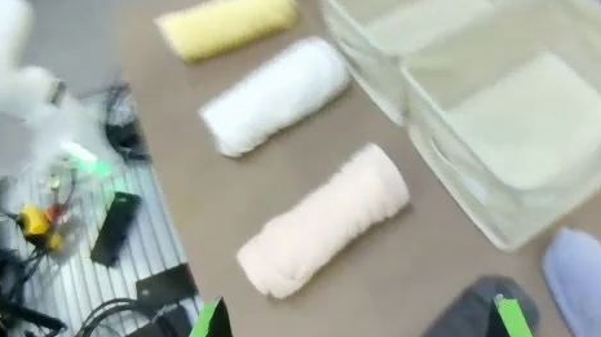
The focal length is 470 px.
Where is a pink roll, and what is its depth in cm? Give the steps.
Position in the image: (367, 191)
Opposite edges: (250, 281), (396, 168)
Size in pixels = √((396 - 250)² + (281 - 168)²) = 185 px
Actual size ≈ 21.4 cm
Distance = focal length · actual size / size in pixels = 470 · 21.4 / 185 = 54.4 cm
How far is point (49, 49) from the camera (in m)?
2.476
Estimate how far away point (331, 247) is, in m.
0.528
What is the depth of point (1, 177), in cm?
98.4
